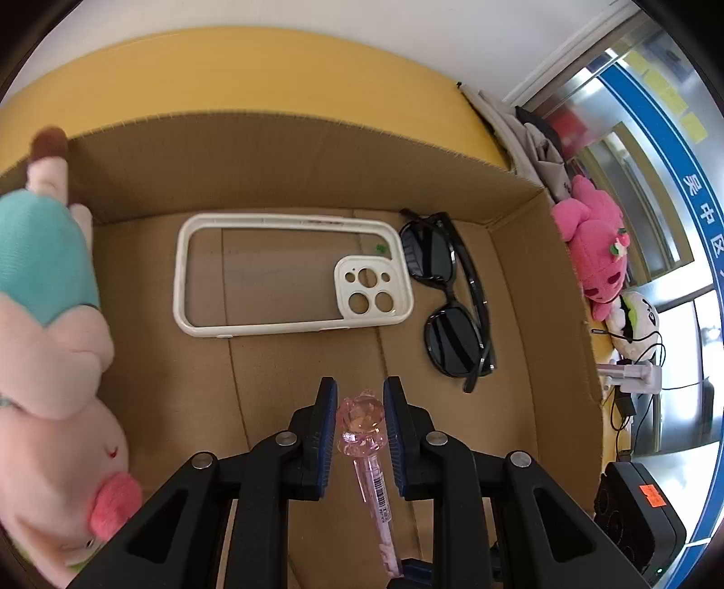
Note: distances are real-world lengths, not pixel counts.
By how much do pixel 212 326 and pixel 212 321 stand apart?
1.0cm

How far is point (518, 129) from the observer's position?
1.303ft

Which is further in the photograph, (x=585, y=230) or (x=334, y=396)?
(x=585, y=230)

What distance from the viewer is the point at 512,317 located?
253 mm

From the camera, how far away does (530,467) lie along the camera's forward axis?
0.192 ft

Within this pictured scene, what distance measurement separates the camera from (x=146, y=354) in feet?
0.40

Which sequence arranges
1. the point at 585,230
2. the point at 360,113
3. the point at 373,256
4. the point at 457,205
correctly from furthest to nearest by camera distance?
the point at 585,230 > the point at 360,113 > the point at 457,205 > the point at 373,256

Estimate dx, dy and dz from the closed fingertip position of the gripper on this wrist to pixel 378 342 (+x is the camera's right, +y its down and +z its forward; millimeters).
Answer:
(14, -15, 52)

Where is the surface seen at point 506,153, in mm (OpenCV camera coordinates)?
(287, -306, 415)

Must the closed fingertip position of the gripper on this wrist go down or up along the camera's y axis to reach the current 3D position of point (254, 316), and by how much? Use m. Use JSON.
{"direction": "up", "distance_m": 0.032}

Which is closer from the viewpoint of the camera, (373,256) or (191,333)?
(191,333)

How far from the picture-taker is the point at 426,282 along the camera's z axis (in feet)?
0.69

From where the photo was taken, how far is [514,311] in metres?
0.26

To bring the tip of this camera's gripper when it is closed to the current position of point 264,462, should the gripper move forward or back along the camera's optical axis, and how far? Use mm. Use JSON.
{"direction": "back", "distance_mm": 66}

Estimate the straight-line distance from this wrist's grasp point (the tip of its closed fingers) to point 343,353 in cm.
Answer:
4.2

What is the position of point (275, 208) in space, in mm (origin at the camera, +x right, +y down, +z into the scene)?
(-56, -71, 175)

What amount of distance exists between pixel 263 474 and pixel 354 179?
6.55 inches

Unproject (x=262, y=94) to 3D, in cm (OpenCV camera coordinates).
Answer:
(-10.5, -23.9, 22.2)

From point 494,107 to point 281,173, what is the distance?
56.3 cm

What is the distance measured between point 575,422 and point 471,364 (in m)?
0.14

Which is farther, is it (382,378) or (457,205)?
(457,205)

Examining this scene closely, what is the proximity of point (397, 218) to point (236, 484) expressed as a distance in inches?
8.29

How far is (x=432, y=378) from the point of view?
0.19 meters

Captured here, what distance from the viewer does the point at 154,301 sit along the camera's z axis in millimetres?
130

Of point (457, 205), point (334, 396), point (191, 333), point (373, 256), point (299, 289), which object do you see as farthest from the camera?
point (457, 205)

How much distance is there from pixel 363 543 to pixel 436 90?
656 millimetres

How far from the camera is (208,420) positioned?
127mm
